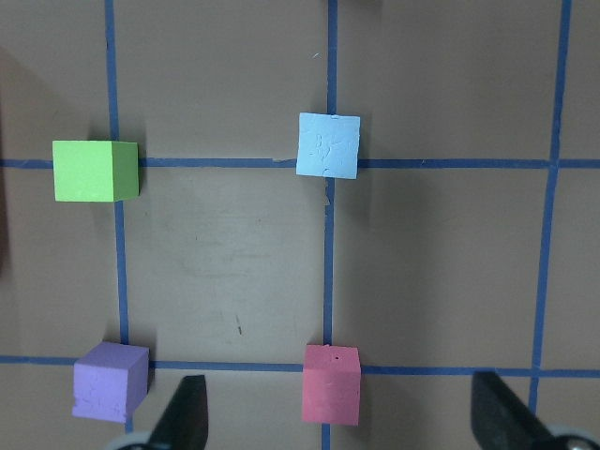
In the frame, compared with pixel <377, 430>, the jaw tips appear higher.
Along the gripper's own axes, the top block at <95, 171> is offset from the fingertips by 220 mm left, 81 mm up and 279 mm forward.
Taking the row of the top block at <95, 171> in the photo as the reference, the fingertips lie below it.
